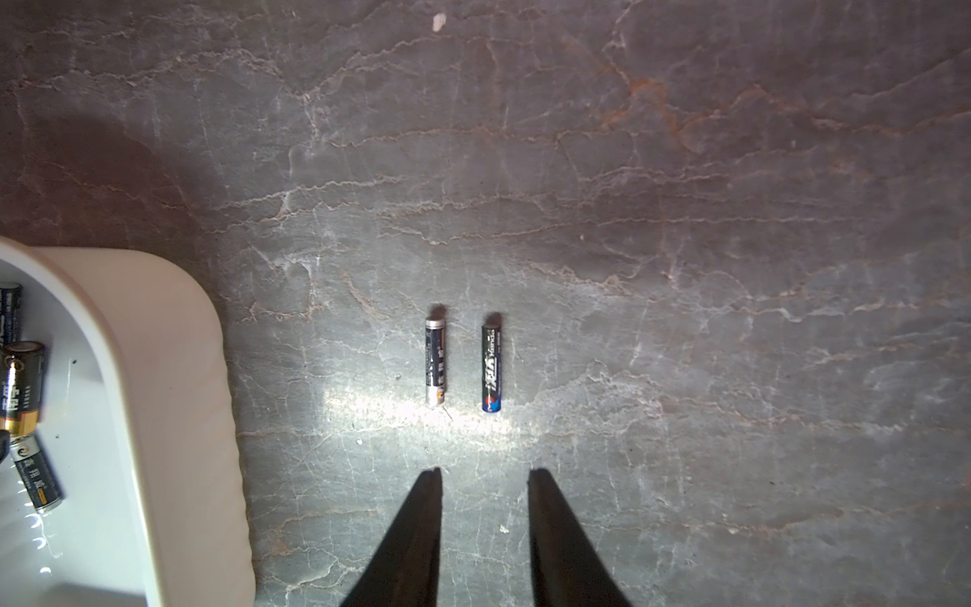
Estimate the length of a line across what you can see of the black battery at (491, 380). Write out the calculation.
True size ≈ 4.3 cm
Endpoints: (491, 323), (491, 412)
Size in pixels = 412 - 323 = 89 px
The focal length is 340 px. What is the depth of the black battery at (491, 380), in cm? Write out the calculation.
Distance = focal length · true size / size in pixels = 340 · 4.3 / 89 = 16.4 cm
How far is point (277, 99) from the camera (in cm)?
16.2
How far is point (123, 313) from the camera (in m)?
0.12
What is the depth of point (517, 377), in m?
0.18
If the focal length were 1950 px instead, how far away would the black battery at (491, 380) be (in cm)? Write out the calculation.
Distance = focal length · true size / size in pixels = 1950 · 4.3 / 89 = 94.2 cm
